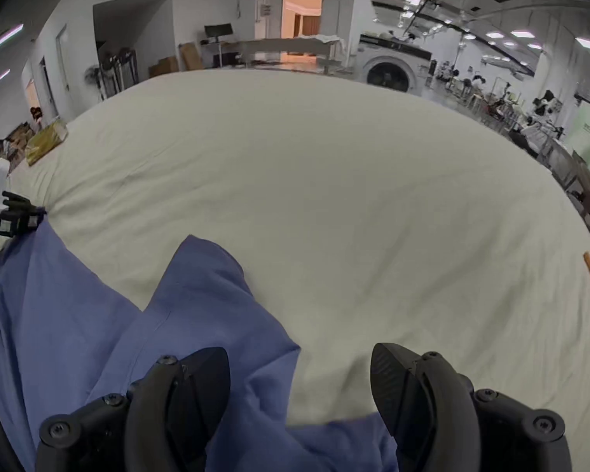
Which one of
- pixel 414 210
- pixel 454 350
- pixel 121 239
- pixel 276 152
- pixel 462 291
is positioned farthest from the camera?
pixel 276 152

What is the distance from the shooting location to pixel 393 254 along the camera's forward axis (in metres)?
0.161

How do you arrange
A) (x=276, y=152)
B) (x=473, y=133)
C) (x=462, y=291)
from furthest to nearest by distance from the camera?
(x=473, y=133) > (x=276, y=152) > (x=462, y=291)

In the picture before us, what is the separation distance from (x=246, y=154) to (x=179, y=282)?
159 mm

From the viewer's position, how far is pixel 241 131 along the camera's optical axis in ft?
0.958

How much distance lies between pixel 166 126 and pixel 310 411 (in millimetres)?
441

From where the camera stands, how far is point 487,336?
4.40 inches

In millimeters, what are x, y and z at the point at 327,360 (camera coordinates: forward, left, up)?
(111, -18, -70)

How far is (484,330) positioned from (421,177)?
19.0 cm

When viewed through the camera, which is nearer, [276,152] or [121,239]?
[121,239]

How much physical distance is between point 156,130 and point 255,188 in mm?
274

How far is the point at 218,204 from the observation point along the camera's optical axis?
7.48 inches

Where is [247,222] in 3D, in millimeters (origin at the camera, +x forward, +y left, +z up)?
(177, 38, 11)

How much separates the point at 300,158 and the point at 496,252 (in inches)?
9.50

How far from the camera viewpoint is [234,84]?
20.61 inches

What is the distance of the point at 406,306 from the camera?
13.2cm

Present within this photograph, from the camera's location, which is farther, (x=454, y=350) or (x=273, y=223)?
(x=273, y=223)

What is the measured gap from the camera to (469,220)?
193mm

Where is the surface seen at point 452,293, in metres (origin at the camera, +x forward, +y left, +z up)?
(0.137, -0.121, -0.043)

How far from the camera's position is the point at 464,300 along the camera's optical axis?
0.437 ft

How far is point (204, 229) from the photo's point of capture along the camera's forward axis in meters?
0.171

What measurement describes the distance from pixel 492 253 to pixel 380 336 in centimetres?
16.1

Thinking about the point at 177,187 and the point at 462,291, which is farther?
the point at 177,187
